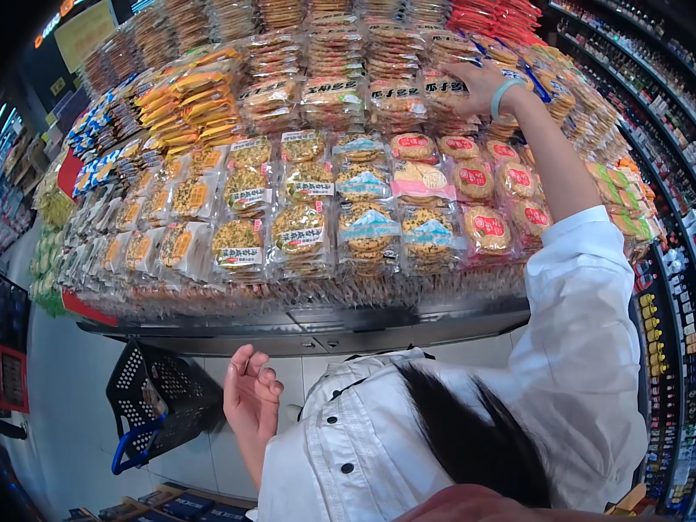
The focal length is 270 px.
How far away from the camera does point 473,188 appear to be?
37.5 cm

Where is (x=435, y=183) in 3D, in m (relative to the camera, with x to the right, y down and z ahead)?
(0.127, -0.116, 0.374)

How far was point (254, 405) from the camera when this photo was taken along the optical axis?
31.2cm

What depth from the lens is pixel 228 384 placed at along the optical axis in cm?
28.9

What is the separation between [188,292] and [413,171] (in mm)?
437

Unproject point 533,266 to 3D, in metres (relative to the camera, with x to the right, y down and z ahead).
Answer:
(0.221, 0.003, 0.268)

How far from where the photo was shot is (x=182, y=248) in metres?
0.328

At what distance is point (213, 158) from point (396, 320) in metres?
0.643

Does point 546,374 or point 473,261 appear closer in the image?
point 546,374

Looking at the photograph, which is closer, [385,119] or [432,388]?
[432,388]

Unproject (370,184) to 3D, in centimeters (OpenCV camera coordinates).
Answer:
(3.2, -11.3, 38.4)

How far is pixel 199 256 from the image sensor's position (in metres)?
0.349

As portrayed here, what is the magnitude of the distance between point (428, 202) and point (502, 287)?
0.894 feet

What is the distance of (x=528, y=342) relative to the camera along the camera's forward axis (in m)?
0.211

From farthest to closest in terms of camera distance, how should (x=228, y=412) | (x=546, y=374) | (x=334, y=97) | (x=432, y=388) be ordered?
(x=334, y=97) → (x=228, y=412) → (x=432, y=388) → (x=546, y=374)

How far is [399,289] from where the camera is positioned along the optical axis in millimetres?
493

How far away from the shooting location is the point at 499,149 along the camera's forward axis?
416 mm

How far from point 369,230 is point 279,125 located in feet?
0.830

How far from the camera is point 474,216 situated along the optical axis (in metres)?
0.339

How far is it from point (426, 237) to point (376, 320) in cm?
44.7

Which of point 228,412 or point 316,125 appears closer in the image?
point 228,412

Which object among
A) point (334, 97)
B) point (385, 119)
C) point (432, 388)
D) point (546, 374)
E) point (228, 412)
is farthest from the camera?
point (385, 119)

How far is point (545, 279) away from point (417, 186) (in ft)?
0.717
